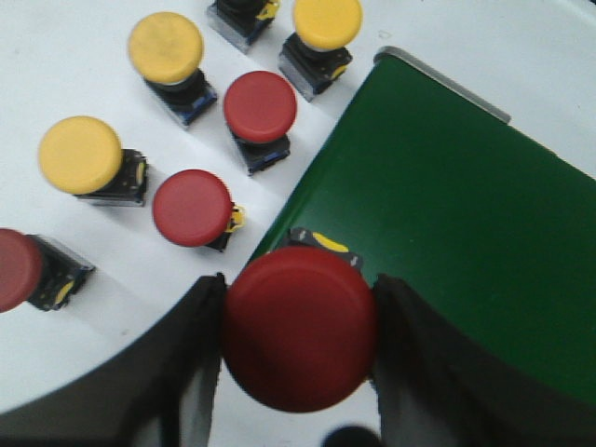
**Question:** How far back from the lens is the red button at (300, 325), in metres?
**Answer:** 0.110 metres

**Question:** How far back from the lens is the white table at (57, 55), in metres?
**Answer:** 0.303 metres

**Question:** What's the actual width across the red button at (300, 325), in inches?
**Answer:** 1.5 inches

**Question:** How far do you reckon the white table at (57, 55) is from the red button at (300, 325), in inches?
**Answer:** 11.0 inches

